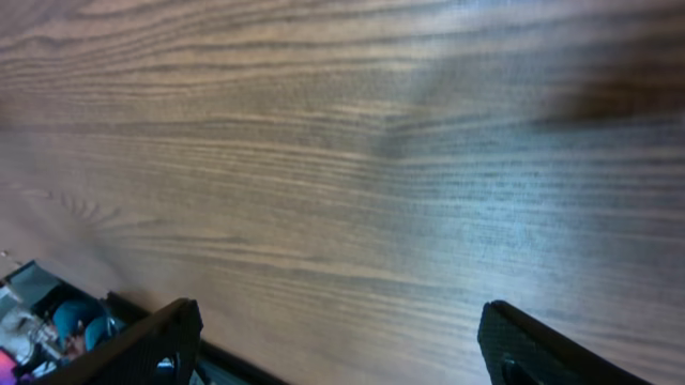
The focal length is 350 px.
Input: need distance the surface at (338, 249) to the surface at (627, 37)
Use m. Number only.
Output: 0.157
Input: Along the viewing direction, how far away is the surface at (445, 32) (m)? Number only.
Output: 0.115
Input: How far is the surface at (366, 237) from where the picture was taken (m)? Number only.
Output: 0.188
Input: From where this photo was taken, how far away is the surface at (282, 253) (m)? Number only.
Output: 0.239
